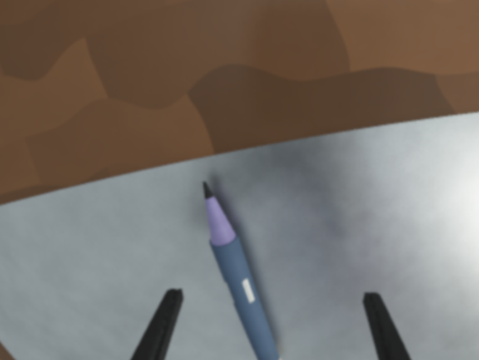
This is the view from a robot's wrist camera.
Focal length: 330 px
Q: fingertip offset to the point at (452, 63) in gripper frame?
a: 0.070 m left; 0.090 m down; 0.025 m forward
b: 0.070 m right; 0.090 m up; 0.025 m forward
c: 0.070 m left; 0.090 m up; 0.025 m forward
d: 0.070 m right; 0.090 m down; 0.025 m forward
b
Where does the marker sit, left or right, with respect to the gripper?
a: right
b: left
b
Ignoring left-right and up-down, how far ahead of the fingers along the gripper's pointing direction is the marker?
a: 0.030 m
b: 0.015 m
b
